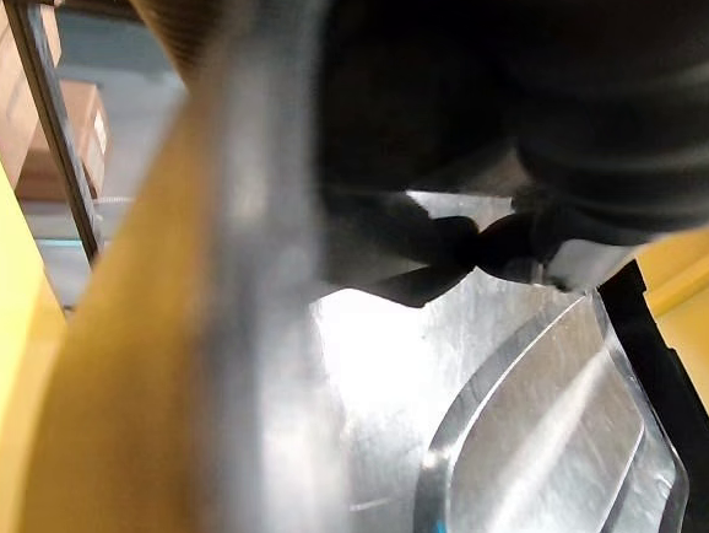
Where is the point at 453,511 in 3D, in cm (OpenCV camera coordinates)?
(3.1, 7.6, 11.2)

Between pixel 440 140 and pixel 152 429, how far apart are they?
63 mm

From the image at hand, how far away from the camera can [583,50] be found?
0.126ft

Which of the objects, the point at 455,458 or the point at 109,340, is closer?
the point at 109,340

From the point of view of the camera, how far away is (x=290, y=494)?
0.050 meters

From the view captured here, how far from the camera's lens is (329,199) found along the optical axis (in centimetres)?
6.8

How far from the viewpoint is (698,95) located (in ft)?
0.123

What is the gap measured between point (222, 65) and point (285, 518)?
0.202 ft

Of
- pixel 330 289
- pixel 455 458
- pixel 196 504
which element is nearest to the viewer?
pixel 196 504

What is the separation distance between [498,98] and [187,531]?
0.070 m

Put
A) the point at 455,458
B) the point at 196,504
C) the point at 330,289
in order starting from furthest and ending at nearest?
the point at 455,458 > the point at 330,289 > the point at 196,504

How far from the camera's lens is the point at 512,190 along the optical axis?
79 millimetres

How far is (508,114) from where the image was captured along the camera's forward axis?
5.0 centimetres

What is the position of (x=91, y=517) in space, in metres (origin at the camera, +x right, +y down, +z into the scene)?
(-0.038, 0.036, 0.051)

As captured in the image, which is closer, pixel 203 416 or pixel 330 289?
pixel 203 416

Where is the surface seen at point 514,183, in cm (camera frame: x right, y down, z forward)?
(3.3, -1.7, 7.7)

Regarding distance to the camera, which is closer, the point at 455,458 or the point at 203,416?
the point at 203,416

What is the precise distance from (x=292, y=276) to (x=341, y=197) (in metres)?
0.020

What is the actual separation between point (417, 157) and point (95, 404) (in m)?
0.066

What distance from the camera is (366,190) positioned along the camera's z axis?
7.2 centimetres

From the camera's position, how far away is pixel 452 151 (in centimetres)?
6.7

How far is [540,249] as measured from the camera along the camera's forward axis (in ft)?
0.266

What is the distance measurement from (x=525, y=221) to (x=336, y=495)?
0.071m
